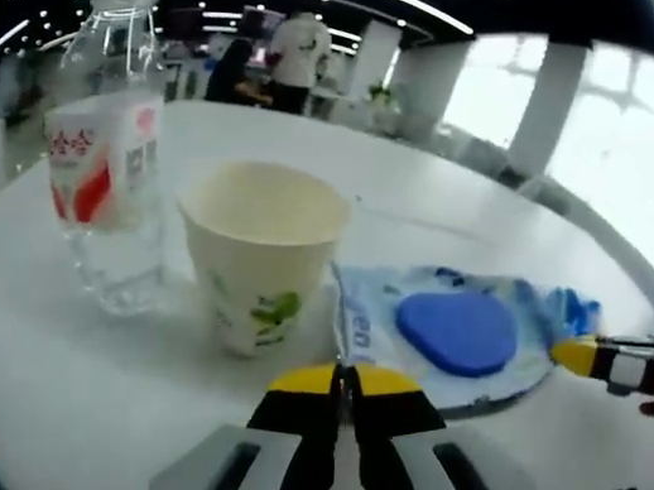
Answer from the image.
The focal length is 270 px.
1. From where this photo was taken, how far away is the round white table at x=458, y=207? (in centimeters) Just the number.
42.8
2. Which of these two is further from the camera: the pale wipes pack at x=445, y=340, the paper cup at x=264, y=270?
pale wipes pack
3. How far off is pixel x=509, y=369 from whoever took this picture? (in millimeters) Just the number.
138
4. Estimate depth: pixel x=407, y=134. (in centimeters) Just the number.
256.9
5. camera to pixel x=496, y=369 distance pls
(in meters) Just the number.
0.136
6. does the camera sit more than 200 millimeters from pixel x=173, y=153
yes
